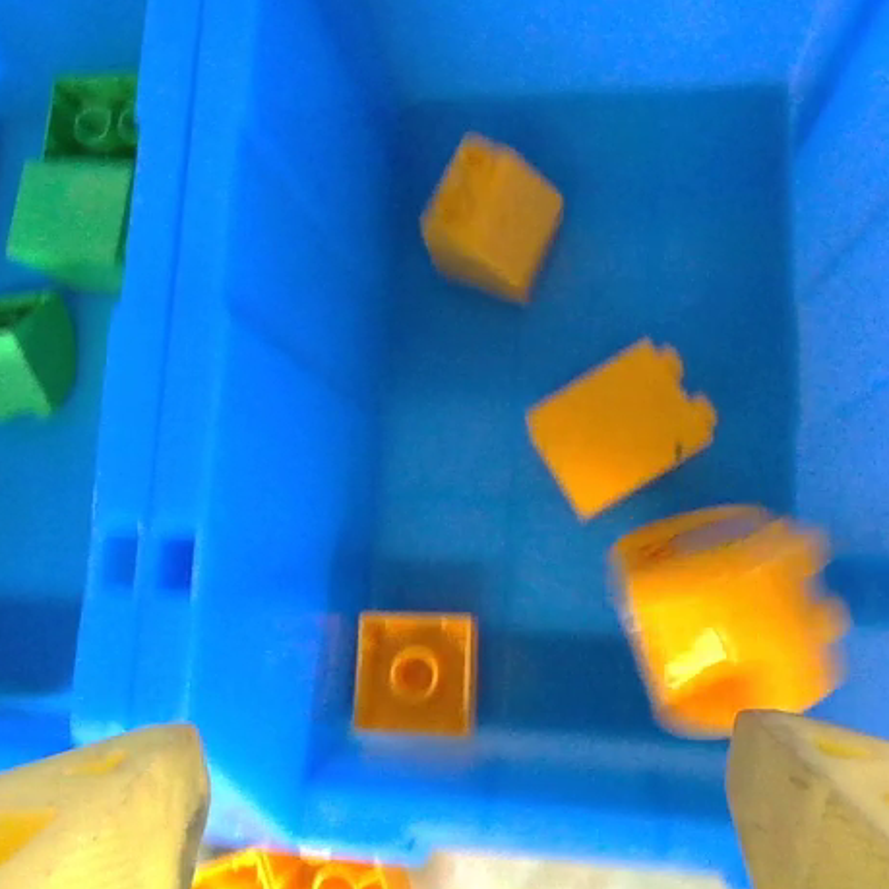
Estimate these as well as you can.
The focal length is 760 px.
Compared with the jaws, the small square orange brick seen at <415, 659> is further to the left in the image.
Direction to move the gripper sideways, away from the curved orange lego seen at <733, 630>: left.
